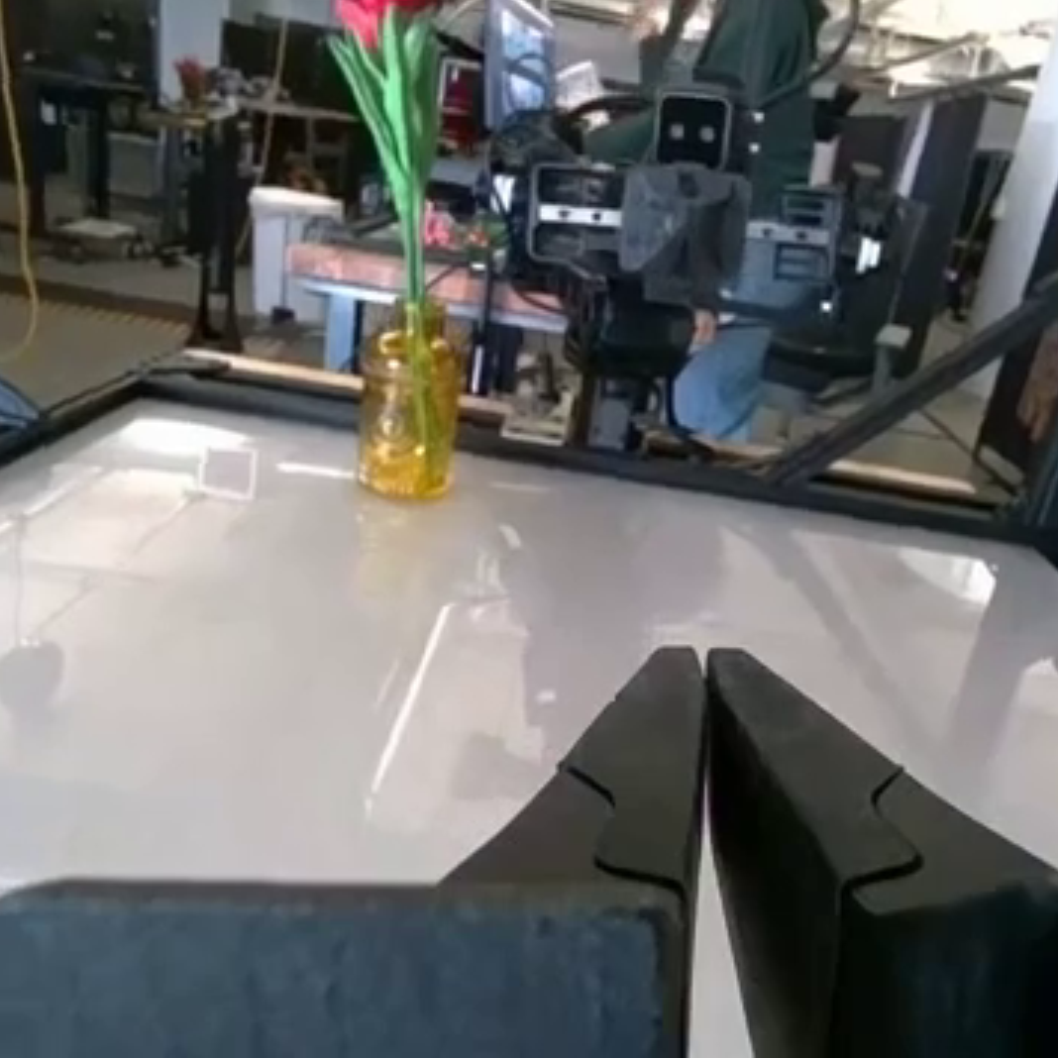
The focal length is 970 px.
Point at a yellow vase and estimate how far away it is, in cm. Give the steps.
Location: (408, 414)
Endpoints: (406, 498), (412, 305)
Size in pixels = √((412 − 406)² + (498 − 305)²) = 193 px
Real size ≈ 12.4 cm
Depth = focal length × real size / size in pixels = 970 × 12.4 / 193 = 62.3 cm
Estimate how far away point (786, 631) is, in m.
0.55
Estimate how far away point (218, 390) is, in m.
0.75
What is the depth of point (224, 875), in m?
0.31
